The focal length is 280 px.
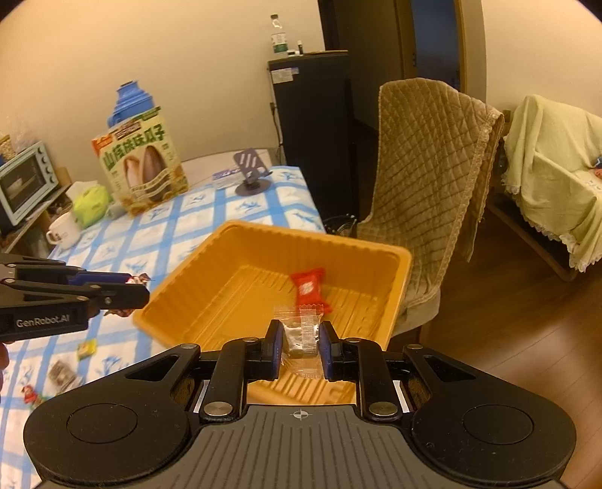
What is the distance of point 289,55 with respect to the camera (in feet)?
2.864

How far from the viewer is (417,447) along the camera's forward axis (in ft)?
0.143

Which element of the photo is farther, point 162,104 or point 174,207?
point 162,104

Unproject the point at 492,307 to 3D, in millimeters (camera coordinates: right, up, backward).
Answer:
(930, -227, -1122)

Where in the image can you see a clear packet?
(301, 331)

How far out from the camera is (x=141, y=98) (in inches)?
23.18

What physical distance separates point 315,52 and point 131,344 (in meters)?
1.041

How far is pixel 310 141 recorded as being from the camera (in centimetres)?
101.1

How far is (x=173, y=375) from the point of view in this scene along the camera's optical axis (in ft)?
0.224

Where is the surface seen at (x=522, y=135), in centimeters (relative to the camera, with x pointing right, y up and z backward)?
(127.8, 71.5, -112.2)

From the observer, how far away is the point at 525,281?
3.853 feet

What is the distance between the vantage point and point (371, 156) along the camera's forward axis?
8.138ft

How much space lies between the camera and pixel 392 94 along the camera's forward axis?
696 millimetres

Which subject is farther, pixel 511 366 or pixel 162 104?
pixel 162 104

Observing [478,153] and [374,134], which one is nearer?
[478,153]

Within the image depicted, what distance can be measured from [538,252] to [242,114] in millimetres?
1842

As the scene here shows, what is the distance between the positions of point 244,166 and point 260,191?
0.068 meters

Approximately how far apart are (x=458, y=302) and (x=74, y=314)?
1.396 m
